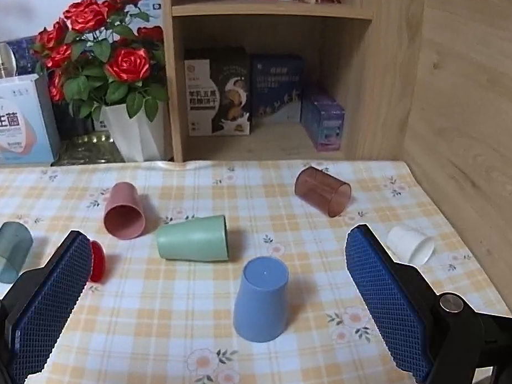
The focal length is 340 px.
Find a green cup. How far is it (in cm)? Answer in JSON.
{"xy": [194, 239], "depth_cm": 48.8}
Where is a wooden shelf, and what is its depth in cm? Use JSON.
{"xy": [272, 9], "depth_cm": 60.7}
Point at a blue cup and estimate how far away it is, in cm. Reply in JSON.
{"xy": [262, 298], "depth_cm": 34.8}
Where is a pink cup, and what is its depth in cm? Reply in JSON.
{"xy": [124, 212], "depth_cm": 58.6}
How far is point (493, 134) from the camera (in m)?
0.428
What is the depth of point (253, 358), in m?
0.359
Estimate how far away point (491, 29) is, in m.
0.403
